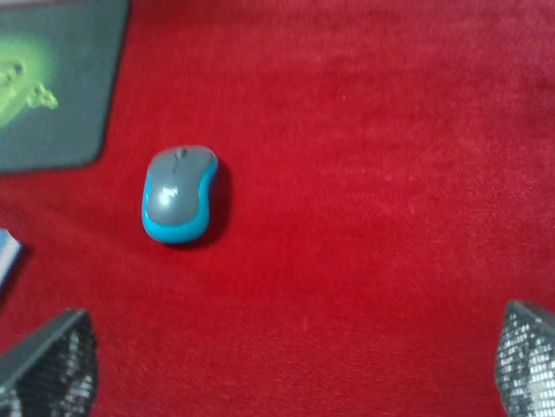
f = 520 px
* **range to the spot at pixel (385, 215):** 42.3 cm
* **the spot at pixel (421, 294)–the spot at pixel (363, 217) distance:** 7.7 cm
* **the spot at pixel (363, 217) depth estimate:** 42.5 cm
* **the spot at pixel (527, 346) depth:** 10.8 cm
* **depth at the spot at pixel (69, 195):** 47.2 cm
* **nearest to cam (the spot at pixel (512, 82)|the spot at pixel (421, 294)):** the spot at pixel (421, 294)
